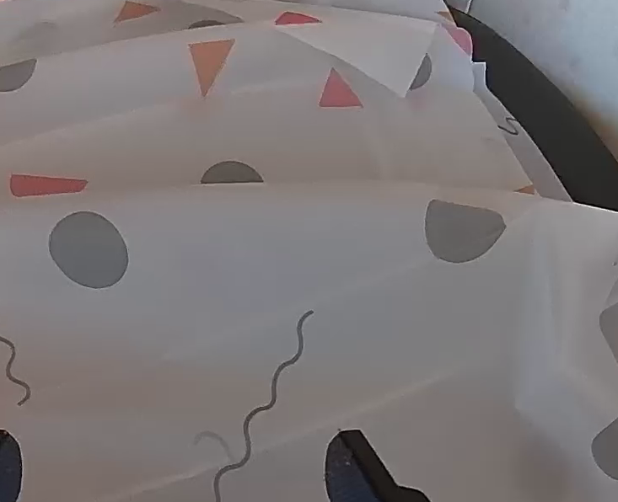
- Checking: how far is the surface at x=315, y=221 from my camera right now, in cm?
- Approx. 18.0 cm
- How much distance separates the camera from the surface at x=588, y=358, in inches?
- Approx. 7.1 in
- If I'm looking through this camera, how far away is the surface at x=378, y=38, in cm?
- Approx. 28.2 cm
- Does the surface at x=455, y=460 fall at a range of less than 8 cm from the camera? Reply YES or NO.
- NO
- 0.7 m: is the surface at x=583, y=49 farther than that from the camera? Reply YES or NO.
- NO
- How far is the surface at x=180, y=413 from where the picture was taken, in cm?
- Approx. 17.4 cm
